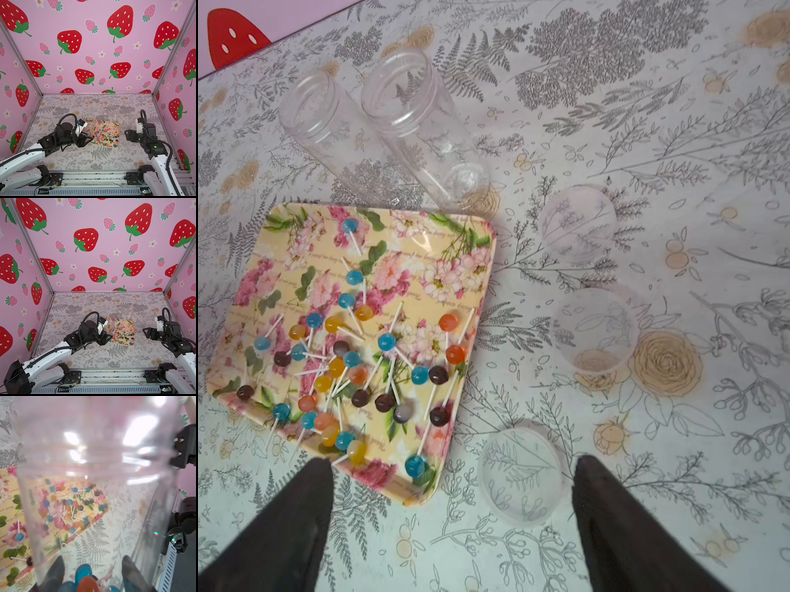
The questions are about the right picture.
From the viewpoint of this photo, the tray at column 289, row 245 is 391 mm away.
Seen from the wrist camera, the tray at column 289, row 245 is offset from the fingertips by 192 mm to the left.
